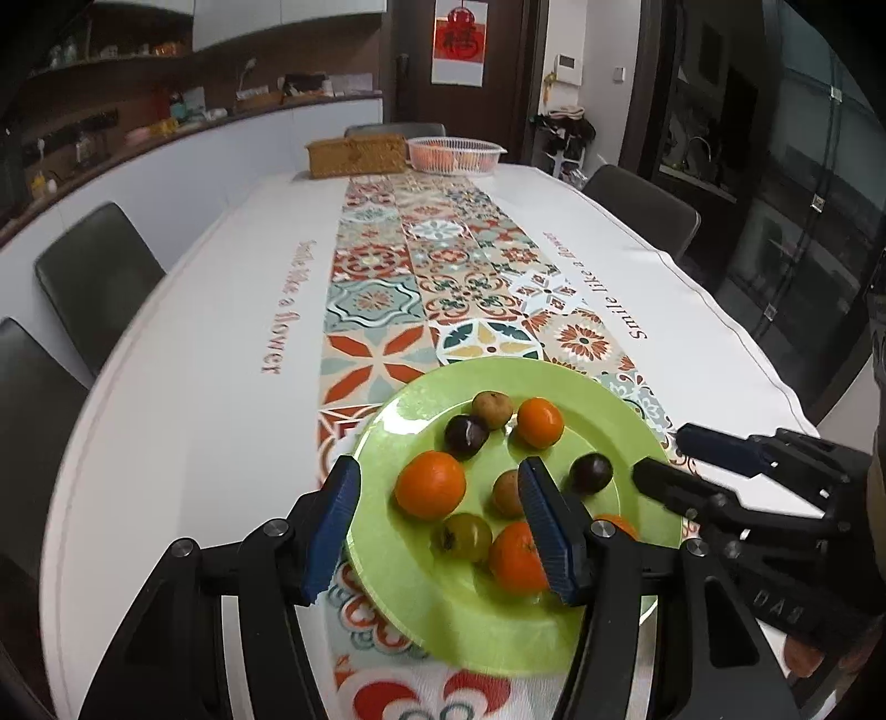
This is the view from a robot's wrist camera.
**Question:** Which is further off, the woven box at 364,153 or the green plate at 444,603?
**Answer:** woven box

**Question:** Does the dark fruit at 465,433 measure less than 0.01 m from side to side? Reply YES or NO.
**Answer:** NO

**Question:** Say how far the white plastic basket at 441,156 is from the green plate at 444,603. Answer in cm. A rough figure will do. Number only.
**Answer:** 87

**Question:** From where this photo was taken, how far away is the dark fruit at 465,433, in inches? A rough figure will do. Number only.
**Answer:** 8

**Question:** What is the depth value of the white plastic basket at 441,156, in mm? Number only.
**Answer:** 714

